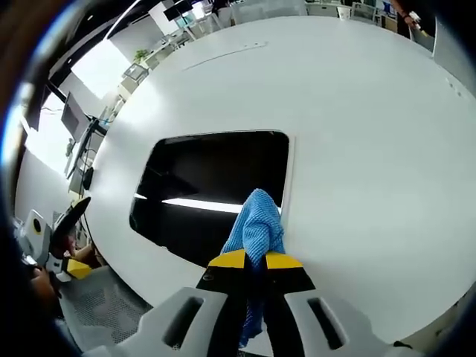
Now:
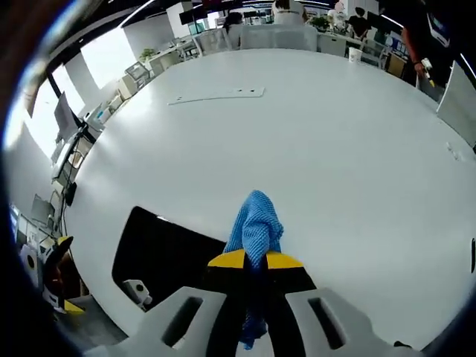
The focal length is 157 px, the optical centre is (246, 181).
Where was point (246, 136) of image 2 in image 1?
[258, 68]
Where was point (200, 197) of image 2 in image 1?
[223, 112]
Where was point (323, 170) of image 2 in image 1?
[333, 78]
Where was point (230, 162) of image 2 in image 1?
[247, 84]
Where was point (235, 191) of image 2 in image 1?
[257, 99]
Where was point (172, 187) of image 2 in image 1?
[194, 115]
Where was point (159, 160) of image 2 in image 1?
[177, 105]
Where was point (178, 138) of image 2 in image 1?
[193, 86]
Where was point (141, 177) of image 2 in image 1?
[160, 123]
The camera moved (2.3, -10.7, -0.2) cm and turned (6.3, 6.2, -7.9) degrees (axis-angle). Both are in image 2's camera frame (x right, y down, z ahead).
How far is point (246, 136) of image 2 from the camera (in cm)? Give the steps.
Same point in image 1: (258, 68)
Lens distortion: too large to triangulate
Depth ≈ 27.4 cm
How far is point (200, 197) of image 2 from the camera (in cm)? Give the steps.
Same point in image 1: (223, 112)
Lens distortion: too large to triangulate
Depth ≈ 22.3 cm
